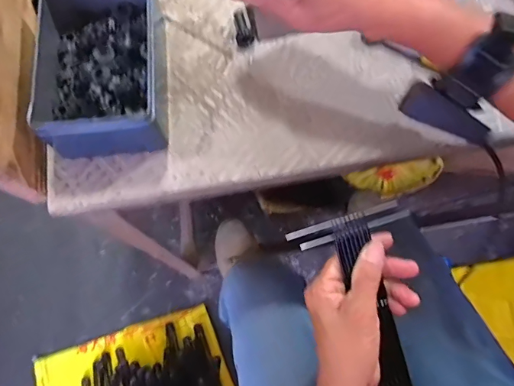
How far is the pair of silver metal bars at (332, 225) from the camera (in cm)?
34.9
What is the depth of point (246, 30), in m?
0.410
